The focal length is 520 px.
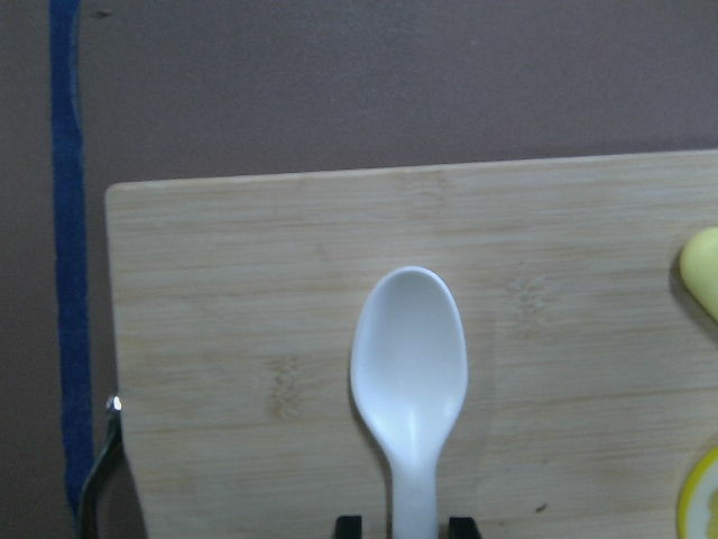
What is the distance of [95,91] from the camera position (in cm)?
16.2

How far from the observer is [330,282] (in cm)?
15.3

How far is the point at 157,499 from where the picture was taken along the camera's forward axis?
0.505 feet

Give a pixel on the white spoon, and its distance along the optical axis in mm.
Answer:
(408, 371), 148 mm

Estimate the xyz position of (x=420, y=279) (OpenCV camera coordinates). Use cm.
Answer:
(1.7, 0.3, 14.6)

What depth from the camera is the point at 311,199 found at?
15.2 cm

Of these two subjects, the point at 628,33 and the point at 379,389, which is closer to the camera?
the point at 379,389

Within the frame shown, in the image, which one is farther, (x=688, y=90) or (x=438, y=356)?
(x=688, y=90)

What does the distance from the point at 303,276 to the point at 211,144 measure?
0.172 feet

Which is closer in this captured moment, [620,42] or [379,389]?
[379,389]

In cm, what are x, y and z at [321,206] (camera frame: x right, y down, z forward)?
(-1.1, -1.8, 15.3)

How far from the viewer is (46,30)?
16.1 centimetres

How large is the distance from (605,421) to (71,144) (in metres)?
0.186

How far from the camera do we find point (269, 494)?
0.155 meters

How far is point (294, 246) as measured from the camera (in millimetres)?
153

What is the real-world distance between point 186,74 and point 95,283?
2.82 inches

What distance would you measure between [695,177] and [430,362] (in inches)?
3.88

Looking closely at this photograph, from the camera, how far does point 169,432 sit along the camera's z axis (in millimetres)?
153
